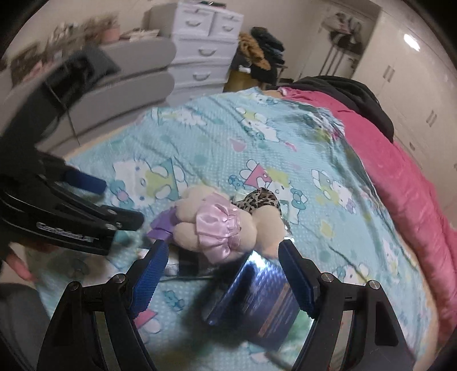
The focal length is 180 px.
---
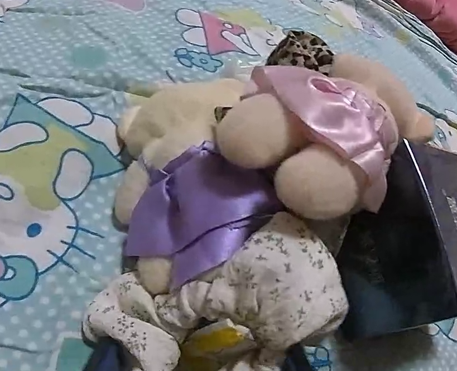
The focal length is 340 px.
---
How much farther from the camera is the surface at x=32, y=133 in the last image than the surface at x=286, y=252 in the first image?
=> 4.3 cm
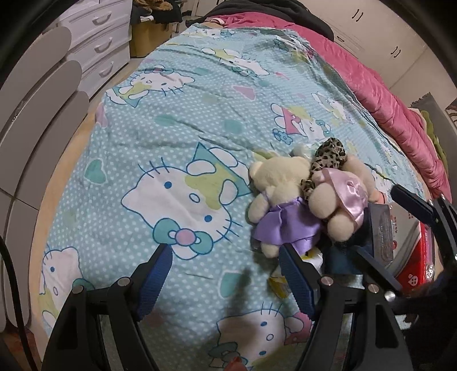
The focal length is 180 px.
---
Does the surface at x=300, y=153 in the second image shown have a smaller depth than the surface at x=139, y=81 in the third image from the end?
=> yes
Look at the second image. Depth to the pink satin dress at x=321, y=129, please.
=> approx. 10.2 cm
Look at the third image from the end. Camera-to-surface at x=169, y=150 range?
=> approx. 26.2 cm
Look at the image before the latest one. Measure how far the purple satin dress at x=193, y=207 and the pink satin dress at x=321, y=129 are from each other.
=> approx. 4.8 cm
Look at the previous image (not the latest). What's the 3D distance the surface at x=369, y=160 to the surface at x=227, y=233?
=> approx. 5.2 cm
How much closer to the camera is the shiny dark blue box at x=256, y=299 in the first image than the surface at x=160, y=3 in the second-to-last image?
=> 10.6 cm
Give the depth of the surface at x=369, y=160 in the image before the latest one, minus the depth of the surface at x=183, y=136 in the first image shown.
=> -18.0 cm
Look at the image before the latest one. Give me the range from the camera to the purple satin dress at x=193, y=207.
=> approx. 11.2 cm
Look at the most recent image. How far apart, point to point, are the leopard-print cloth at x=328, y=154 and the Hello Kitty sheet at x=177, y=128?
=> approx. 16.0 cm
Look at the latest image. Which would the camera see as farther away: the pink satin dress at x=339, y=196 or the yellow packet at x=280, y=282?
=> the yellow packet
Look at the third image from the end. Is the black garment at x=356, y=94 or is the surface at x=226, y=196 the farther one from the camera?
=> the black garment at x=356, y=94
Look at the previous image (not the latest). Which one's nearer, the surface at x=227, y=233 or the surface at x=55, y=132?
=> the surface at x=227, y=233
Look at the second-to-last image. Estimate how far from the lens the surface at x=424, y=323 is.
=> approx. 11.1 cm
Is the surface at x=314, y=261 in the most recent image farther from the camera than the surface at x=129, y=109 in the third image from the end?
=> no
